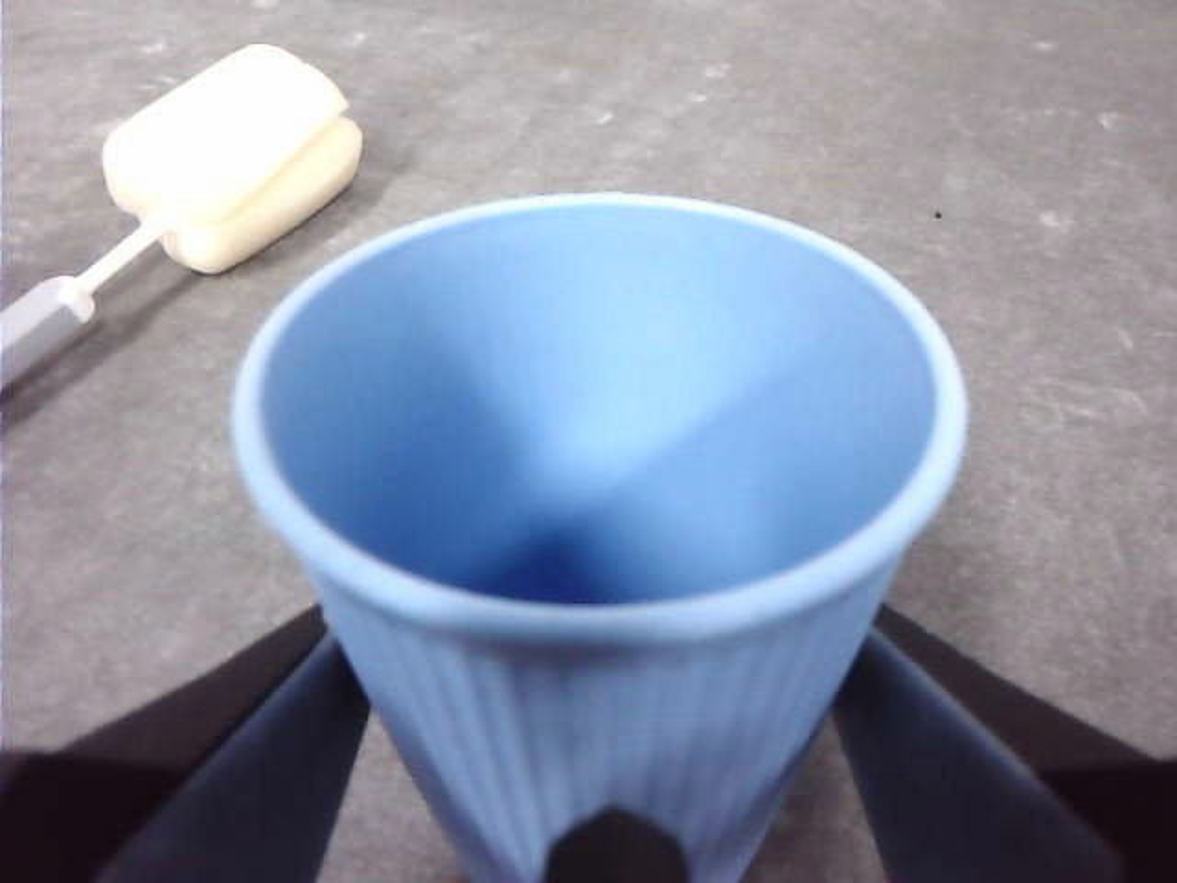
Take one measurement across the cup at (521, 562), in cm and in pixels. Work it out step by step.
Actual span ≈ 7.7 cm
Opposite edges: (412, 766), (714, 204)
Span in pixels = √((714 - 412)² + (766 - 204)²) = 638 px
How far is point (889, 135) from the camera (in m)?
0.334
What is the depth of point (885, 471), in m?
0.087
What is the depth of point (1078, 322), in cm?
25.6
